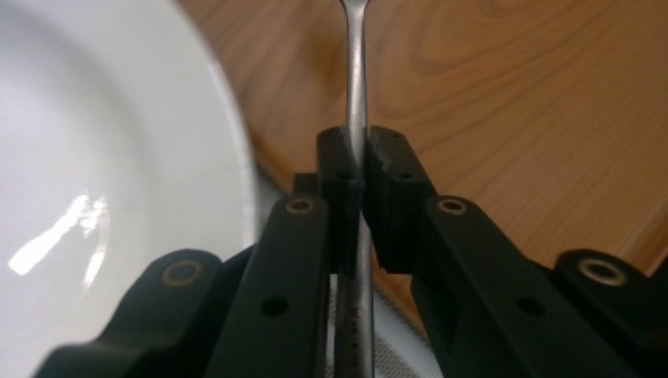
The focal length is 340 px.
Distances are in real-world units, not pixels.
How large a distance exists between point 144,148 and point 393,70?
0.105 metres

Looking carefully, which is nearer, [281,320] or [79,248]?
[281,320]

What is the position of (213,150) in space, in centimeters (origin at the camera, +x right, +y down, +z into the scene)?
(-3.9, -1.3, 11.0)

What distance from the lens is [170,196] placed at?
11.2 cm

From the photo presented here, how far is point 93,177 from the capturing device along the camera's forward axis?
0.125 m

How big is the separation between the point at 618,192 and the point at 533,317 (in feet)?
0.545

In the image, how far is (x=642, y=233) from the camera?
6.86 inches

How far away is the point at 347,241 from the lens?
87 mm

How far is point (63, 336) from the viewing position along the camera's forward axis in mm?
122

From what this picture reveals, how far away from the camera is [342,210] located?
0.278 feet

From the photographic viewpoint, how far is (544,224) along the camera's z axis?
16.4 centimetres

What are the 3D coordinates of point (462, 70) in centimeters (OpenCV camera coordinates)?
(5.9, -5.5, 15.7)

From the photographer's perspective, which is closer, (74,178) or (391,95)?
(74,178)

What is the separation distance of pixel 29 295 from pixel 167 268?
97 millimetres

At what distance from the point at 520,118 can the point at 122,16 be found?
16.7cm

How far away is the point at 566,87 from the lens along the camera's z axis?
167 mm

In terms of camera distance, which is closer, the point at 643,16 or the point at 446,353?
the point at 446,353

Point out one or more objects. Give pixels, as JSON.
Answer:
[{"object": "fork handle", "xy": [356, 95]}]
